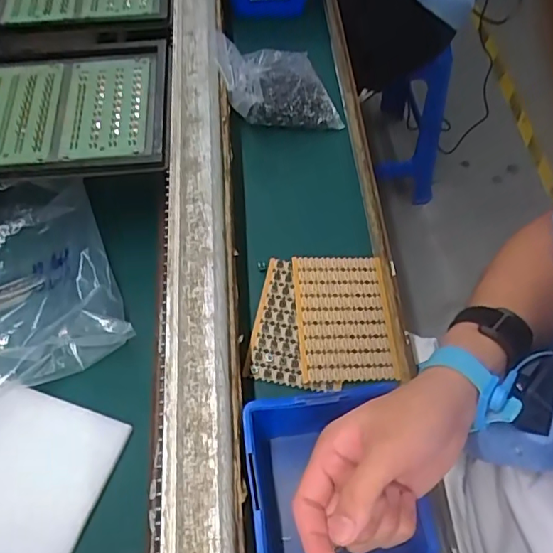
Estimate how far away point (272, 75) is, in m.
0.583
